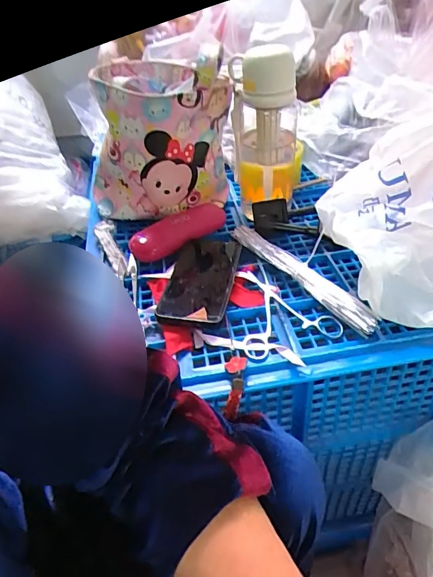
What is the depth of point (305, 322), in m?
0.507
